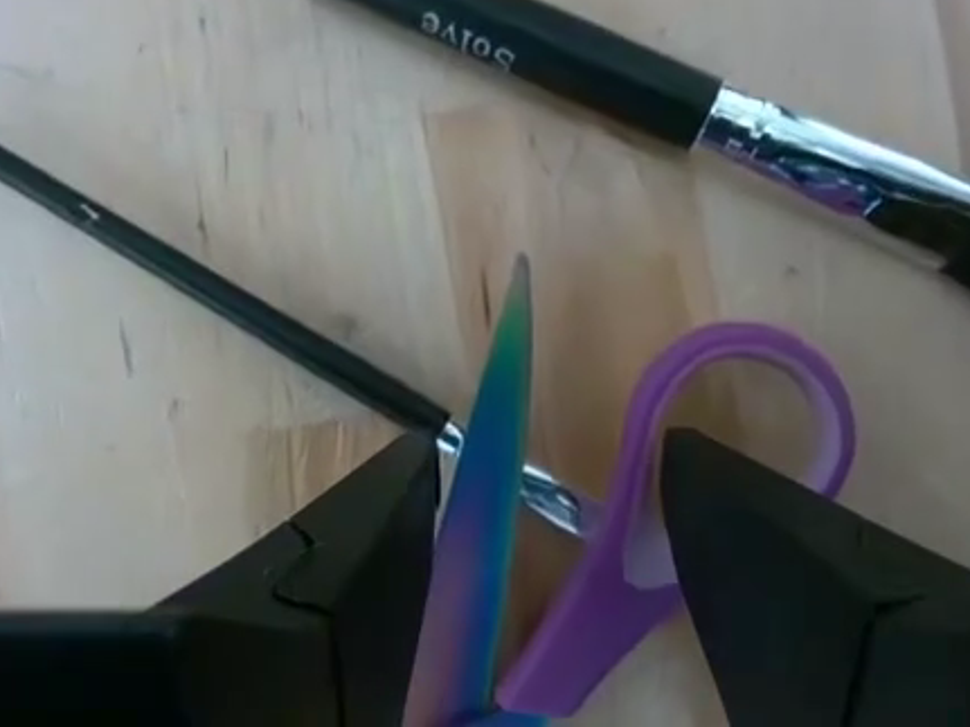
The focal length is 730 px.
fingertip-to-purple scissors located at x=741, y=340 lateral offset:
30 millimeters to the right.
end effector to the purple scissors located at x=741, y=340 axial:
10 millimeters.
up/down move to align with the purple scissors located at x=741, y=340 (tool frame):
15 millimeters up.
